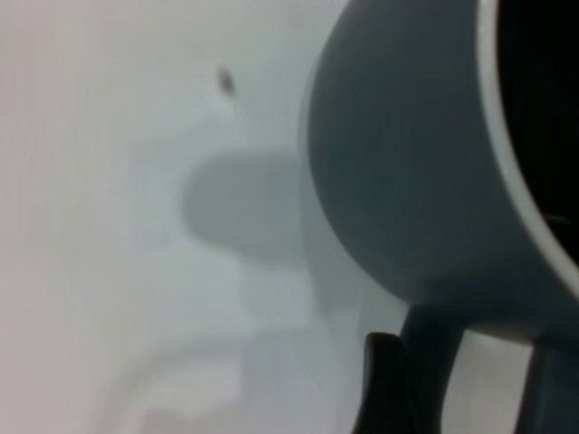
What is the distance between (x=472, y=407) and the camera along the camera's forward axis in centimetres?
17.8

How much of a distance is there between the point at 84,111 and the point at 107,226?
0.03 m

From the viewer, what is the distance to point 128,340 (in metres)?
0.16

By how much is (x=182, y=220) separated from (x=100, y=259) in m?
0.03

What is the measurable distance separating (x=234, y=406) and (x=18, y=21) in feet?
0.42

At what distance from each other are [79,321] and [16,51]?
7.8cm

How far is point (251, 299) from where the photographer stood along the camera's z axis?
0.16 meters

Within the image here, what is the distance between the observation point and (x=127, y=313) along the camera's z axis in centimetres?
16.0

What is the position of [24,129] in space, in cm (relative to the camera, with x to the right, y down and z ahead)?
(-7.3, -2.6, 15.7)

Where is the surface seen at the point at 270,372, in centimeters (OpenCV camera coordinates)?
(-0.4, 4.5, 16.6)

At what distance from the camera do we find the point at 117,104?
6.27 inches

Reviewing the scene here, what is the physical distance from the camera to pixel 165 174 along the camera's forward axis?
0.16 meters

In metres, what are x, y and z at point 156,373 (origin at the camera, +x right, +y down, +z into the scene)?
(-0.037, 0.044, 0.161)

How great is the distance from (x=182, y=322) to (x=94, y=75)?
0.248 feet

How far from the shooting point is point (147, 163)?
16.1cm

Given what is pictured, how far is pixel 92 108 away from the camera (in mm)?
159

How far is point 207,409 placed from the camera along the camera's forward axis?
0.537 ft

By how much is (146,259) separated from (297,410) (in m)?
0.06
